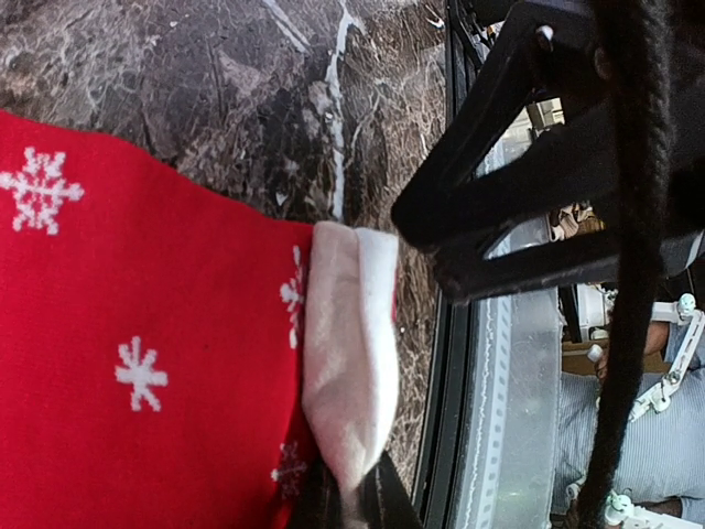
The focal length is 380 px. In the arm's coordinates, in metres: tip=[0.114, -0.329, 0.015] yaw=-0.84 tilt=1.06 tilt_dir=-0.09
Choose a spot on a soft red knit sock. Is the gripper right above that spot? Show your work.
Soft red knit sock: at (152, 292)
Where the gripper would land: (347, 462)
Offset right in the image ≈ -0.054 m
Offset up in the image ≈ 0.040 m
Image right, in the arm's axes = (cos(yaw), sin(yaw)) = (cos(-0.84), sin(-0.84)) = (0.667, -0.745)
Image up, in the arm's axes = (-sin(yaw), cos(yaw)) = (0.745, 0.667)
Move = offset right × image right + offset up × image up = -0.054 × (0.667, -0.745) + 0.040 × (0.745, 0.667) = (-0.006, 0.067) m
Goal = tip + move = (0.114, -0.329) + (-0.006, 0.067) = (0.108, -0.262) m
Length of the move = √((-0.006)² + 0.067²) = 0.067 m
Lined up (within 0.02 m)? 0.067 ≥ 0.02, so no
